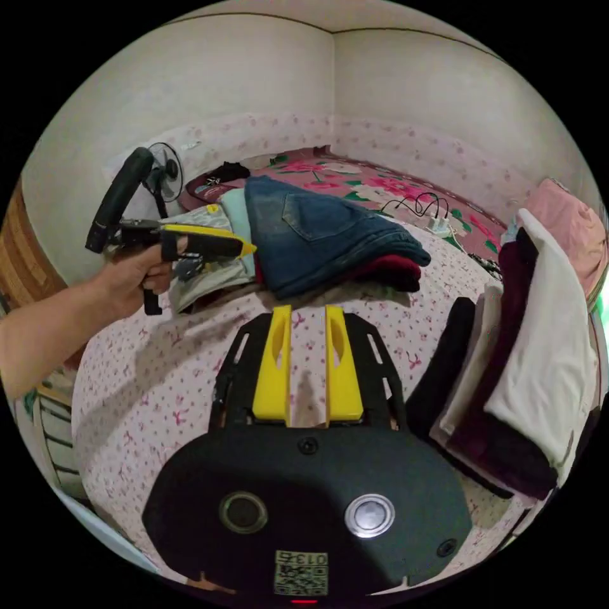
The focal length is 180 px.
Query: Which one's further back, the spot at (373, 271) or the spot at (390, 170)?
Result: the spot at (390, 170)
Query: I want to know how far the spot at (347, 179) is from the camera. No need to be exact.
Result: approx. 100 centimetres
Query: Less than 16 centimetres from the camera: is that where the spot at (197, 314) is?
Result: nope
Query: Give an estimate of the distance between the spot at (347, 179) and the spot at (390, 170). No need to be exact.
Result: approx. 91 centimetres
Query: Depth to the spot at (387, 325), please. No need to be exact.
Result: approx. 29 centimetres
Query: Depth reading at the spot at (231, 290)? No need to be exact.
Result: approx. 33 centimetres
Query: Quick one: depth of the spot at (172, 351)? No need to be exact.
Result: approx. 26 centimetres
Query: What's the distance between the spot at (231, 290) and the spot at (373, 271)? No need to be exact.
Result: approx. 27 centimetres
